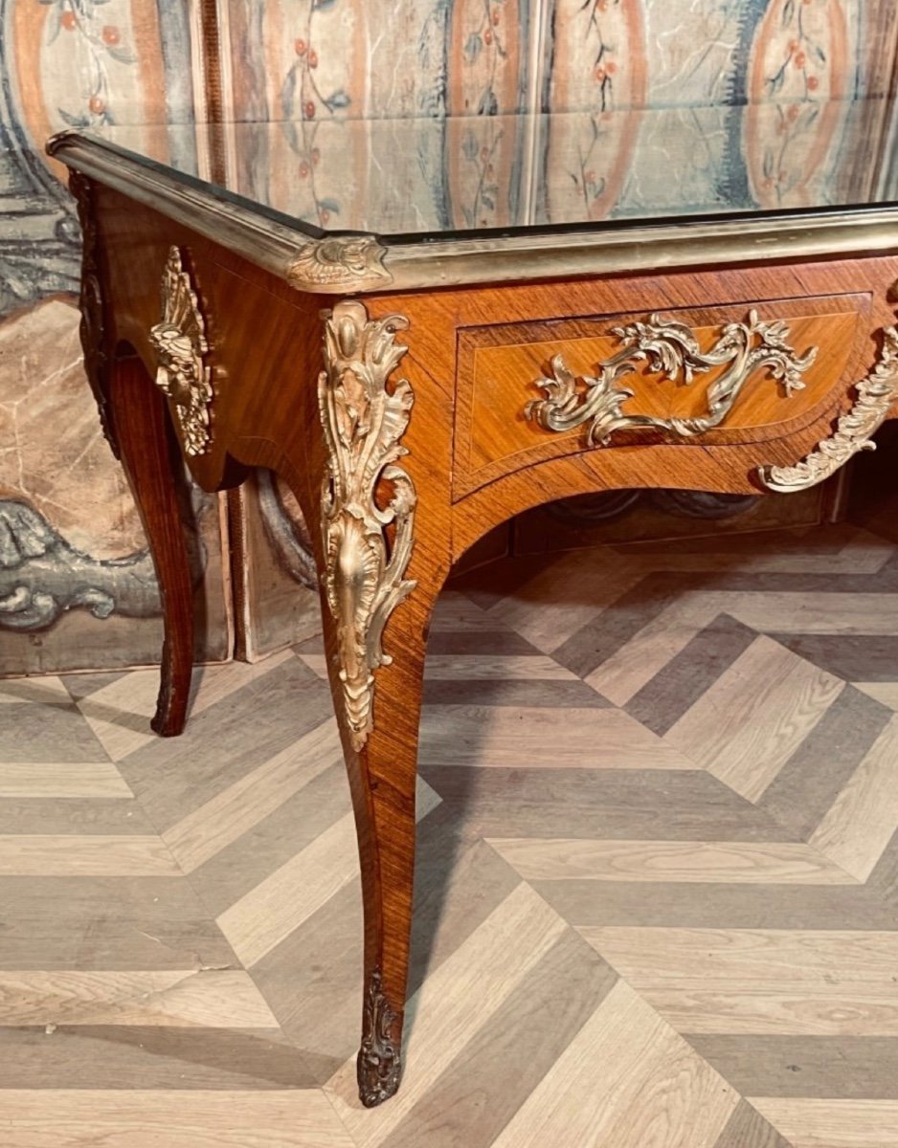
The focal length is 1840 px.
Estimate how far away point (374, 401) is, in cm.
147.8
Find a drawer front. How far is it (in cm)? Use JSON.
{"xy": [650, 380], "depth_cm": 159.0}
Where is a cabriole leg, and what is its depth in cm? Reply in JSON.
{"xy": [157, 526], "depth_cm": 223.8}
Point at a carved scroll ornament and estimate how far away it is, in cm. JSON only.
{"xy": [352, 497], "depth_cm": 150.3}
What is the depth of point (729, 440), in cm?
164.1
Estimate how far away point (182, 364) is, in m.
1.769
